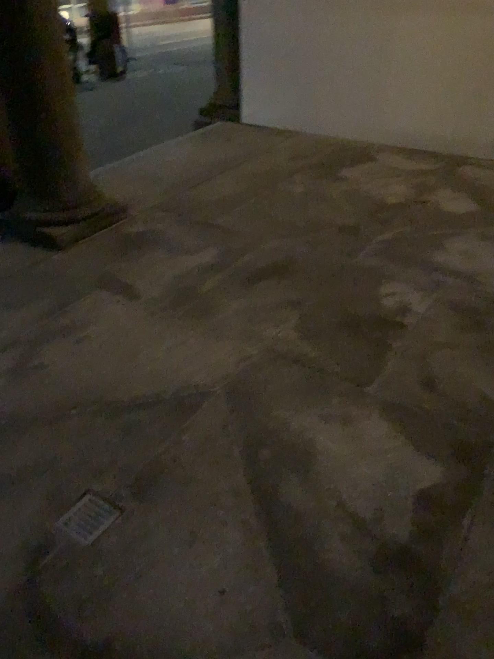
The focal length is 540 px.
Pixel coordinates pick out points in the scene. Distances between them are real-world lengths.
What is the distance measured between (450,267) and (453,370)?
929 millimetres

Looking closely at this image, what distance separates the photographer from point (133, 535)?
5.26ft

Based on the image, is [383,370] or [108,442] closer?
[108,442]

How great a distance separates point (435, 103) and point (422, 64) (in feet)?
1.03

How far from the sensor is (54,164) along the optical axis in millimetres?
3098

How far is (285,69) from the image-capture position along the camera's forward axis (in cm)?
498

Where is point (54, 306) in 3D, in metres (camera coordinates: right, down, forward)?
(-0.94, -0.08, 2.68)

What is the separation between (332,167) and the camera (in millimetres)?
4363

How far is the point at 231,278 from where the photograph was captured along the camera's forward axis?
2893mm

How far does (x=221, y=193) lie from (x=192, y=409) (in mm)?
2273

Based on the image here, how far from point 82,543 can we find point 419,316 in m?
1.74

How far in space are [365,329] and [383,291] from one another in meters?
0.38

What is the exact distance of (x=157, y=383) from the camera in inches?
86.0

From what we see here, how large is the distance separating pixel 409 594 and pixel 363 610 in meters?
0.14

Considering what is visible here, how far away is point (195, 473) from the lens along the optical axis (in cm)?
179

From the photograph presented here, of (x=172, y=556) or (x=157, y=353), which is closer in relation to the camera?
(x=172, y=556)

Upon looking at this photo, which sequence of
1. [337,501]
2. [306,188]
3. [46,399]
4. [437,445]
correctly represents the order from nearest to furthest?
1. [337,501]
2. [437,445]
3. [46,399]
4. [306,188]

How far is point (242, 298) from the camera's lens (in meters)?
2.71

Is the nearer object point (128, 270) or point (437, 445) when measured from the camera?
point (437, 445)

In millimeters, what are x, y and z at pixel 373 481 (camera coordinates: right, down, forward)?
(409, 511, 1753)

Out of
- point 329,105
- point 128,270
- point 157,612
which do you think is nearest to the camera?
point 157,612

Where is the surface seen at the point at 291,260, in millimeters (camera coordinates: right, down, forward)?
(251, -349, 3053)

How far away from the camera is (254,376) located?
221 cm
